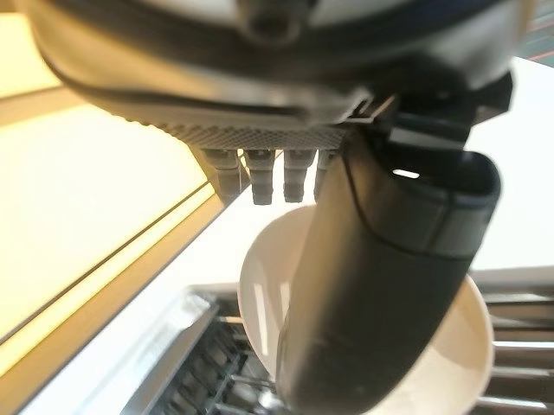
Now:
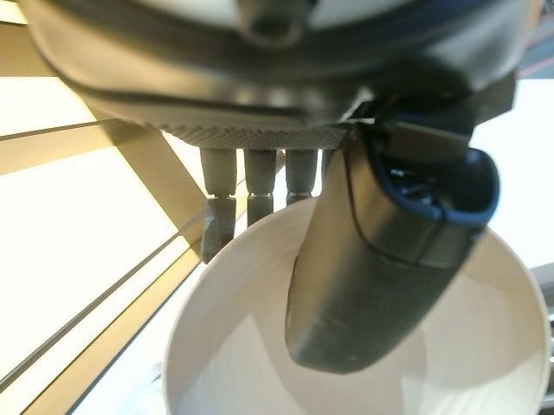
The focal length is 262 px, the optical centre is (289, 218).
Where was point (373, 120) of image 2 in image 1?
on the gripper
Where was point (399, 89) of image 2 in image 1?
on the gripper
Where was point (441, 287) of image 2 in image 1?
on the gripper
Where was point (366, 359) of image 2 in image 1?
on the gripper
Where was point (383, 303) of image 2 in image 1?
on the gripper
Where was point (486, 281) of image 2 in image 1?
hidden
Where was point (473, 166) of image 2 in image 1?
on the gripper
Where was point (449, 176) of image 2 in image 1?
on the gripper
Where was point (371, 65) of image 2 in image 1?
on the gripper
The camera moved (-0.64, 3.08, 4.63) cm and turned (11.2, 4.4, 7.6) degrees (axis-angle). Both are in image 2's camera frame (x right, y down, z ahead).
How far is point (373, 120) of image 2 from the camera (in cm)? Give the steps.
In image 1: it moves with the camera, so can't triangulate
Depth ≈ 5.7 cm
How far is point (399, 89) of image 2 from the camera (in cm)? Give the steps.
In image 1: it moves with the camera, so can't triangulate
Depth ≈ 5.1 cm
